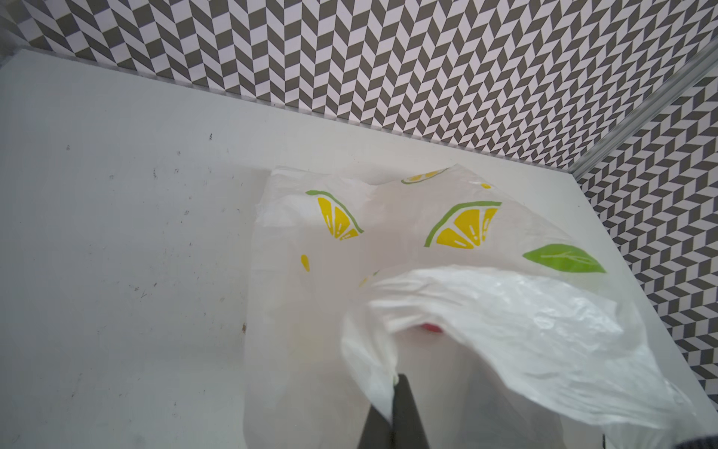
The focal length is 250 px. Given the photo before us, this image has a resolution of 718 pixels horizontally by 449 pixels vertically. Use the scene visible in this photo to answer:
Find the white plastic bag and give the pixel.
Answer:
(388, 233)

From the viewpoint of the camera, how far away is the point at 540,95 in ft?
1.81

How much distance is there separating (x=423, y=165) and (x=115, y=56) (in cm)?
53.8

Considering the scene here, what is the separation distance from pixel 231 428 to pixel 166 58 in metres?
0.51

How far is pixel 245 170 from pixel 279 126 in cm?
10.8

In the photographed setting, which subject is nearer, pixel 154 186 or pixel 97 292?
pixel 97 292

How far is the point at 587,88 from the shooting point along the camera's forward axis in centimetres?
55.3

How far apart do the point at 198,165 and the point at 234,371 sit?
0.874ft

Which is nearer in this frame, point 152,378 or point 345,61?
point 152,378

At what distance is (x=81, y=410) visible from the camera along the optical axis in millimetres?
209

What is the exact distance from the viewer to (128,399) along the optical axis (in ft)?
0.72

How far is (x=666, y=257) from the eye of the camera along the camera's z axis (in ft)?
1.90

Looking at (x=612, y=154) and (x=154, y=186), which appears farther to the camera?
(x=612, y=154)

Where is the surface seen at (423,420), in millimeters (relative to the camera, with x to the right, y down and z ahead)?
(35, 131, 193)

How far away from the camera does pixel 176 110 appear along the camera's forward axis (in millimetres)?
387

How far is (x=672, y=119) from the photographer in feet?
1.86

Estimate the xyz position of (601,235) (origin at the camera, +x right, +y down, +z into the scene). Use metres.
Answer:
(0.561, -0.006, 0.630)

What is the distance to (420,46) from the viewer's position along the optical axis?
44.7cm
